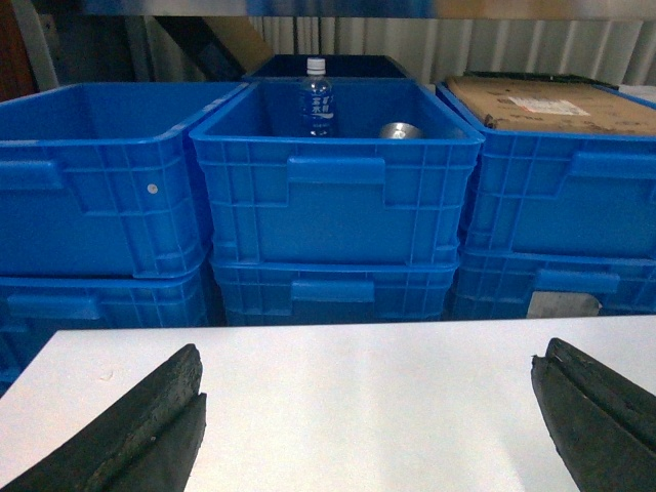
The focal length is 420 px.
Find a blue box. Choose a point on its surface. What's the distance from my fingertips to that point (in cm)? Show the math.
Where the fingertips would meet: at (374, 353), depth ≈ 10.0 cm
Blue box: at (354, 199), depth ≈ 46.6 cm
Forward = object depth − fingertip depth = 46.6 − 10.0 = 36.6 cm
Right of the fingertips ≈ 0.9 cm
Down from the fingertips ≈ -9.0 cm
Total distance = √(forward² + right² + down²) = √(36.6² + 0.9² + (-9.0)²) = 37.7 cm
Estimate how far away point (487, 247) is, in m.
0.544
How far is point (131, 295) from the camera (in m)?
0.483
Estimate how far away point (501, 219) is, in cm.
52.4
